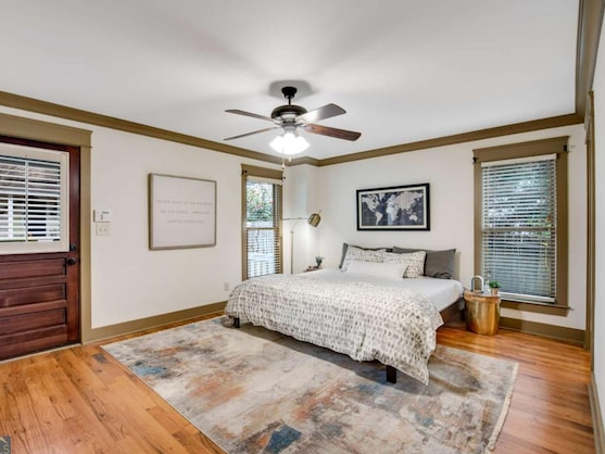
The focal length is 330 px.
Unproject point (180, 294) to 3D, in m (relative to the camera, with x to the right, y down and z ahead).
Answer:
(-1.59, 0.89, 4.29)

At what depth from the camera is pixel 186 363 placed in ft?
9.74

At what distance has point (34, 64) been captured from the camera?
2.39 meters

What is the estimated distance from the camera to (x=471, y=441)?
1985mm

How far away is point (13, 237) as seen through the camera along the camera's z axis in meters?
2.98

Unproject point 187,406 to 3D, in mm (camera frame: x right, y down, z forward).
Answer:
(-800, 1244, 2279)

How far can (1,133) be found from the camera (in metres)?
2.90

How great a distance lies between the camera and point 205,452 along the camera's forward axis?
1.85 m

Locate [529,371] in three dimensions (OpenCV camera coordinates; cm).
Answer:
(192, 123, 292)

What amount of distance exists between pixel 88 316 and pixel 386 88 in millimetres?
3717

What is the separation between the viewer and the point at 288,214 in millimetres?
5760

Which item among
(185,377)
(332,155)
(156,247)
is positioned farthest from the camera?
(332,155)

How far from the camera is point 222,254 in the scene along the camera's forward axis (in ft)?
15.7

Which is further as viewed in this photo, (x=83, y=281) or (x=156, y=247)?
(x=156, y=247)

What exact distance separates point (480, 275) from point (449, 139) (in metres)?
1.78

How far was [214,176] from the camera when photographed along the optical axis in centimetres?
467

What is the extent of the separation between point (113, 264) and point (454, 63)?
12.4ft

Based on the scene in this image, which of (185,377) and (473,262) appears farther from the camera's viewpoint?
(473,262)

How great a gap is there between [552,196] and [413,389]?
9.13 ft

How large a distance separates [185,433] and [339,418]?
0.97 metres

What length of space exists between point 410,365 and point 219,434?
1.43 metres

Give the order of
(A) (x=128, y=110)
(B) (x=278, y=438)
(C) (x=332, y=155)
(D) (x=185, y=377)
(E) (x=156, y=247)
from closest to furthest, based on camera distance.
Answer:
(B) (x=278, y=438)
(D) (x=185, y=377)
(A) (x=128, y=110)
(E) (x=156, y=247)
(C) (x=332, y=155)
